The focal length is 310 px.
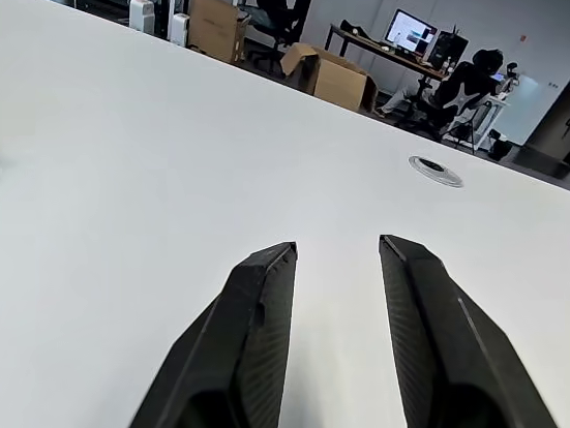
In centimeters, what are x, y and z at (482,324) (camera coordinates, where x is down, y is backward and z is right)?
(2.1, -5.6, 3.8)

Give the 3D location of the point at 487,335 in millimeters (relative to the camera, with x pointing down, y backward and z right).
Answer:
(23, -55, 39)

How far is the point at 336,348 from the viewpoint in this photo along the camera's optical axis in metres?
0.135

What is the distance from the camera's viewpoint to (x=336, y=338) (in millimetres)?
139

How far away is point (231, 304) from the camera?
0.064 m

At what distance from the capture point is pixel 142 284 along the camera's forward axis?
140 millimetres

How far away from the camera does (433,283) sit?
0.063m

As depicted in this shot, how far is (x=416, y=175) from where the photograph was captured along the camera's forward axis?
0.371m

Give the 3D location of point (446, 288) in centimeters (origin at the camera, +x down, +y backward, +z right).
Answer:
(1.6, -6.2, 3.4)

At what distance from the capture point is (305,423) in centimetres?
10.8

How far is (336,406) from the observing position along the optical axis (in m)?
0.115

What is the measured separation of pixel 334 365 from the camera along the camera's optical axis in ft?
0.419
